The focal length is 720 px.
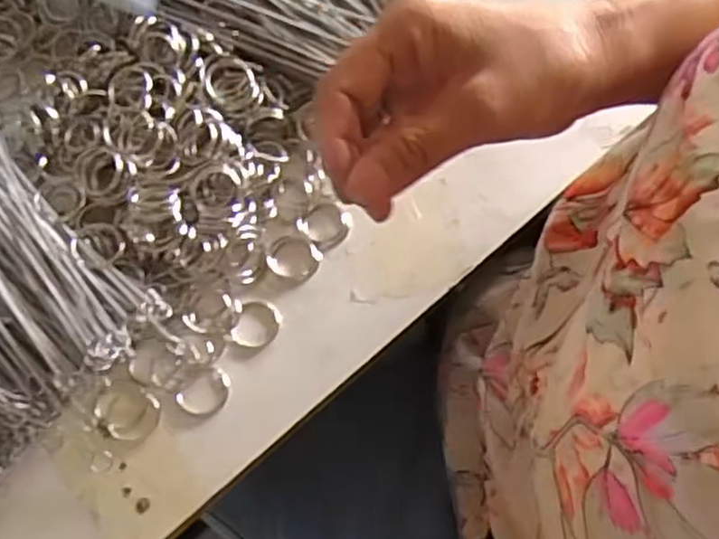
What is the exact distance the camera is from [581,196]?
0.329 m

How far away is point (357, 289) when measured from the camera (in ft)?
1.195

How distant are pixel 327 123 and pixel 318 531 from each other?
0.910 ft

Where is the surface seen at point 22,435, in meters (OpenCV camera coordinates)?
(-0.155, 0.076, 0.321)

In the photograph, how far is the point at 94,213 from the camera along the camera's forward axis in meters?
0.364

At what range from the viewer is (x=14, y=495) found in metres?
0.318

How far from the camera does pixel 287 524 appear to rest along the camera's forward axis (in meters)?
0.445

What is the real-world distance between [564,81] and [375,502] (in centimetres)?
28.6

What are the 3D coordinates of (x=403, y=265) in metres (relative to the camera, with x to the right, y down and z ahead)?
(0.023, -0.002, 0.373)

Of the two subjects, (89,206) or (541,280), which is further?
(89,206)

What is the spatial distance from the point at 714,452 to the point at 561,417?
51mm

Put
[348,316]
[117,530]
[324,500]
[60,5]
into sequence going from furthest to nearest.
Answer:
[324,500], [60,5], [348,316], [117,530]

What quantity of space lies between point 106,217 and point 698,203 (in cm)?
27.7

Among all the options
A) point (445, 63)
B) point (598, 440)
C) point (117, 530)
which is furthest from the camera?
point (117, 530)

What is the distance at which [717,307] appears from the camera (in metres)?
0.191

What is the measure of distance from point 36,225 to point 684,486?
297 mm

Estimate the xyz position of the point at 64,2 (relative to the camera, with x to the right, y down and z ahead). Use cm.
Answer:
(-16.9, -15.3, 40.3)

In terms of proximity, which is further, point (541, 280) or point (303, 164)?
point (303, 164)

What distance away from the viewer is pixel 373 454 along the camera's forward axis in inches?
17.93

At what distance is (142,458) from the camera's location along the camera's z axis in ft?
1.073

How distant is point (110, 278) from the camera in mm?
338

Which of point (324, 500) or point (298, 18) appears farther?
point (324, 500)

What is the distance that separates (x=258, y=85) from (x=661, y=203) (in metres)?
0.231
